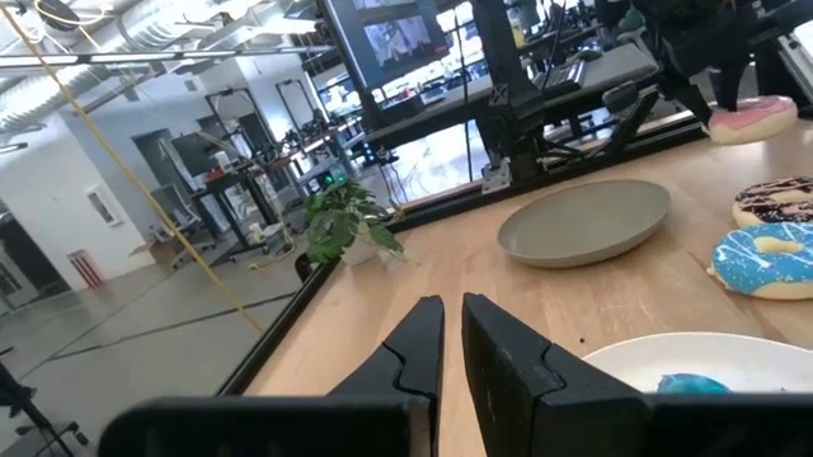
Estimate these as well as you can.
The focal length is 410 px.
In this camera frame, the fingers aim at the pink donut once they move up.
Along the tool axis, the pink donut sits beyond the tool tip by 30.7cm.
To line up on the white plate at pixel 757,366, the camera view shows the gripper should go down.
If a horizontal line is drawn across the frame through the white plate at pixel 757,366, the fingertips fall above it.
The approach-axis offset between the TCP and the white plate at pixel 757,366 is 10.9cm.
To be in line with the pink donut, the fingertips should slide 32.6cm to the right.
